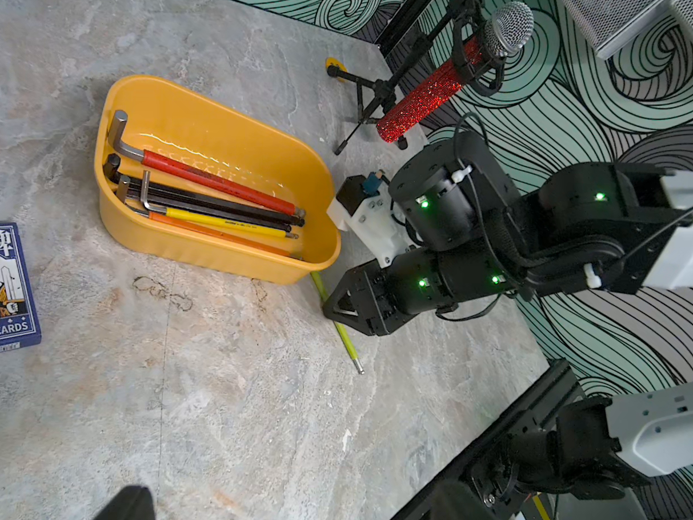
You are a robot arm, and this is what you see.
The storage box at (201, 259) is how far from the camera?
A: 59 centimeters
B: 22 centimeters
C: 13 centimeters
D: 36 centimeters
D: 36 centimeters
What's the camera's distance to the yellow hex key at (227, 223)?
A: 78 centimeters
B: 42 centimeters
B: 42 centimeters
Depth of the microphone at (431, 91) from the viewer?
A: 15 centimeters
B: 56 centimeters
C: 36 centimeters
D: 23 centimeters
B: 56 centimeters
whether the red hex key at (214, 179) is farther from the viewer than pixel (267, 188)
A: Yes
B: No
B: No
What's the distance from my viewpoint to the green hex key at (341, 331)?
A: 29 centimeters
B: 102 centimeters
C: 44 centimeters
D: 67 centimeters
C: 44 centimeters
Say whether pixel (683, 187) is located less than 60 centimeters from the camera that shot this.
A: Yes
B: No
A: Yes
